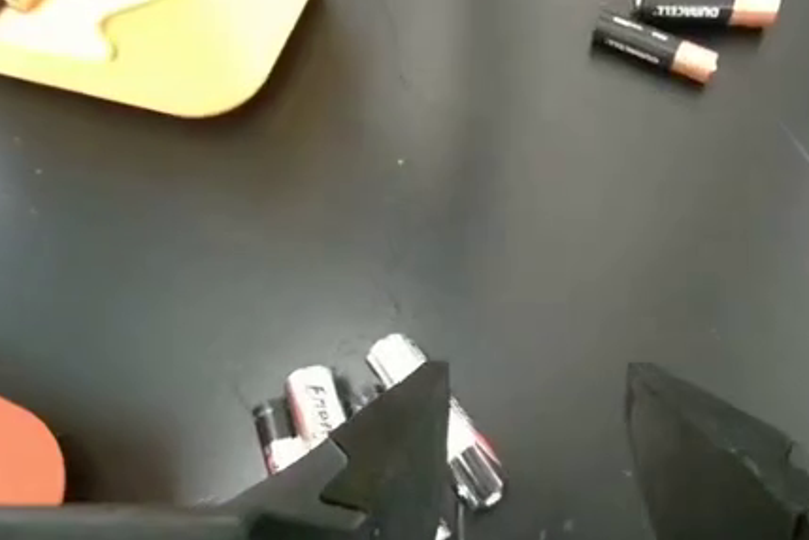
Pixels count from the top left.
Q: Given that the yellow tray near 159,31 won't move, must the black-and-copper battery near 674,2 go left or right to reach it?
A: left
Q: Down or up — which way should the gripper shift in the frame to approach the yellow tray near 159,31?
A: up
